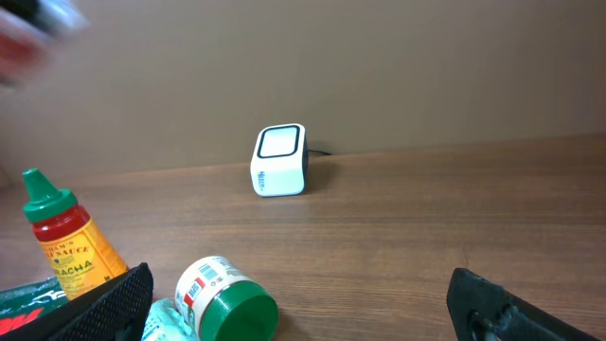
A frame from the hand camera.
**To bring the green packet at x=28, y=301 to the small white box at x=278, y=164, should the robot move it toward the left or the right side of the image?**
right

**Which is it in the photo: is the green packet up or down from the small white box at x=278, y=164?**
down

